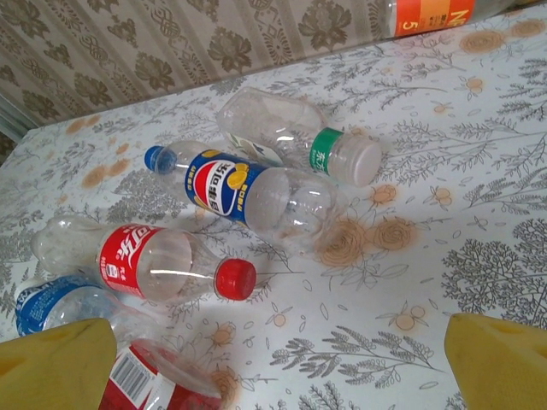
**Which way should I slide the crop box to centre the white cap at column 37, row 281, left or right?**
left

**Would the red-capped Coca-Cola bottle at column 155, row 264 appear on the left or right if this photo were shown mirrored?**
right

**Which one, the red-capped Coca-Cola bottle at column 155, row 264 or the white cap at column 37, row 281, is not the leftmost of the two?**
the red-capped Coca-Cola bottle

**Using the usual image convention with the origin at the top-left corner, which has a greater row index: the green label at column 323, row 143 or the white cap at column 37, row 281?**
the white cap

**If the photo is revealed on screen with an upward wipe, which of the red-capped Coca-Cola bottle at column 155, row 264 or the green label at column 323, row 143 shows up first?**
the red-capped Coca-Cola bottle

